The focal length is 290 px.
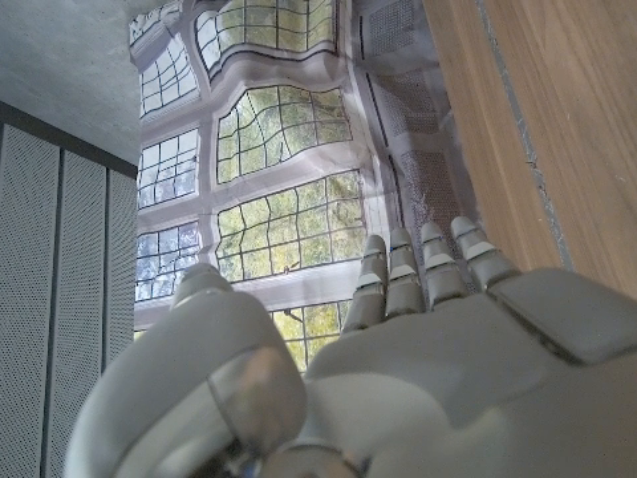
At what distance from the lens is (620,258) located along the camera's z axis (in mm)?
186

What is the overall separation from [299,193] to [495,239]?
1.222ft

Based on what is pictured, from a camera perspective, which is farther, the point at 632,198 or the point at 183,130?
the point at 183,130

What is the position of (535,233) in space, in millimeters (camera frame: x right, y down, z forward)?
(248, -6, 311)

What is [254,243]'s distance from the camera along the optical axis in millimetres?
640

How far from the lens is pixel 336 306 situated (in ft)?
1.772

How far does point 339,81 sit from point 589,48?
0.570 m

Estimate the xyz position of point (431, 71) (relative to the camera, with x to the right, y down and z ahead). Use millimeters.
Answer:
(253, -340, 635)

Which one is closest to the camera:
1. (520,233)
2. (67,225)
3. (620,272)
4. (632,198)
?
(632,198)

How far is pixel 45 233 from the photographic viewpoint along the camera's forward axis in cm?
133.5

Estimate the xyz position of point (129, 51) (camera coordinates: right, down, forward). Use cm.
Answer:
(-58.9, -54.6, 102.7)

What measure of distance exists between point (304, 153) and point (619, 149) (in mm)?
498

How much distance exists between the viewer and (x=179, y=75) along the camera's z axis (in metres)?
0.879

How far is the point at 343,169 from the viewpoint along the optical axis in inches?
22.68

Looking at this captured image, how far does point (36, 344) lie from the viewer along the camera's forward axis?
4.028 ft

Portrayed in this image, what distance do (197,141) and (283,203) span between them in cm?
32.3

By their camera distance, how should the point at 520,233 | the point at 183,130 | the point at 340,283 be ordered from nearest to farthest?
the point at 520,233 < the point at 340,283 < the point at 183,130

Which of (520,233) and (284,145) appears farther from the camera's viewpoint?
(284,145)

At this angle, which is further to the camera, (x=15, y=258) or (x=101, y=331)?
(x=101, y=331)

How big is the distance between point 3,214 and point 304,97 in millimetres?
1262

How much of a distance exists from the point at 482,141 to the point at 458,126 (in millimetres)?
142

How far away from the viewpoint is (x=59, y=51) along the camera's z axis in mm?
1117

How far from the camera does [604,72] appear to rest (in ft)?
0.561
